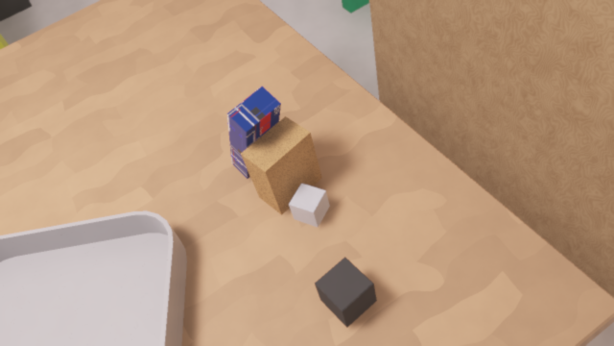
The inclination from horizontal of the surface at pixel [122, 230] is 90°.
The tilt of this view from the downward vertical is 39°.
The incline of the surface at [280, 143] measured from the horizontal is 0°.
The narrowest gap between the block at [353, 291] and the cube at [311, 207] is 0.064 meters.
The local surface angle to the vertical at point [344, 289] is 90°.
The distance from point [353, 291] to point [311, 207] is 0.106 meters.
